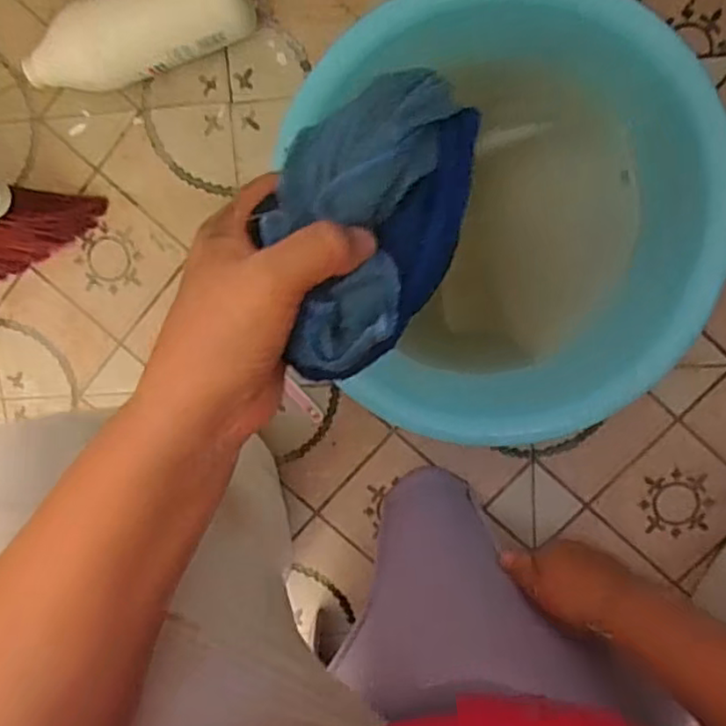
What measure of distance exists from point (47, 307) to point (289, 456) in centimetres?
31.4

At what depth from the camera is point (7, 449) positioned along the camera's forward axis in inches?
12.23

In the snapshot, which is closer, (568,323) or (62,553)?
(62,553)

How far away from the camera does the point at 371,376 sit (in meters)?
0.612

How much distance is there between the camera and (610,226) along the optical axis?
0.555 m

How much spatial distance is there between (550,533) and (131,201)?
0.573 m

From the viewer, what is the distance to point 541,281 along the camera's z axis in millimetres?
587

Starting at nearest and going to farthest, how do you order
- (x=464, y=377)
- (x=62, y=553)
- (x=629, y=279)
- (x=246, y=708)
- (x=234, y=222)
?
(x=62, y=553), (x=234, y=222), (x=246, y=708), (x=629, y=279), (x=464, y=377)

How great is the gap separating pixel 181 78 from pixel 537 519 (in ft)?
1.941

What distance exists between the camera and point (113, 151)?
680 mm

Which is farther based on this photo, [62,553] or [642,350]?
[642,350]

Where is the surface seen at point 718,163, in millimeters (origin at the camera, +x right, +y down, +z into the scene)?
(278, -156, 512)

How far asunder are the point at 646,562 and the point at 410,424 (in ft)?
1.040

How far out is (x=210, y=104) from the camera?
664mm

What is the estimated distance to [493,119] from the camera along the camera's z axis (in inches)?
21.68

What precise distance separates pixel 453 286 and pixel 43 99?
1.528ft

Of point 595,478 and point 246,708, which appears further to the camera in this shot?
point 595,478

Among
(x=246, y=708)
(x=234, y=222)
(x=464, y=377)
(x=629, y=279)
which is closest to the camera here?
(x=234, y=222)

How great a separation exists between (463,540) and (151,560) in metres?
0.387

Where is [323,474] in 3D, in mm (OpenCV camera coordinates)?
(-45, 124, 733)

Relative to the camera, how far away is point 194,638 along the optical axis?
1.142ft

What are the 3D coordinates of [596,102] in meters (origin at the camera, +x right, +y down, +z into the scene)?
(0.187, -0.209, 0.525)

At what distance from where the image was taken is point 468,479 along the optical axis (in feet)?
2.337
